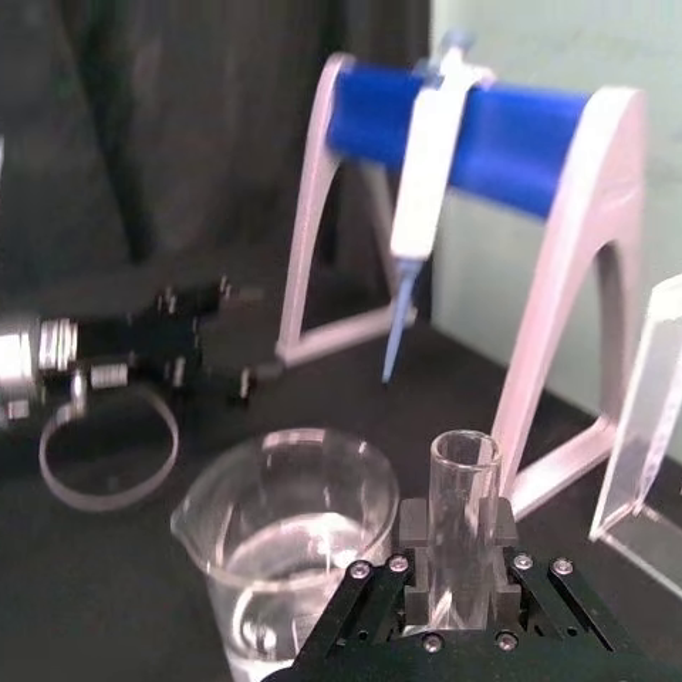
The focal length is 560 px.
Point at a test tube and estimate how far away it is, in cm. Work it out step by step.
Location: (459, 567)
Edges: (428, 529), (493, 531)
Apparent size = sqrt((493 - 428)^2 + (531 - 529)^2) = 65 px
Physical size: about 1.7 cm
Depth = focal length * physical size / apparent size = 560 * 1.7 / 65 = 14.6 cm
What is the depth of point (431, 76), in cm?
34.0
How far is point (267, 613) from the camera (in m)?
0.223
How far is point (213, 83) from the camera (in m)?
0.727
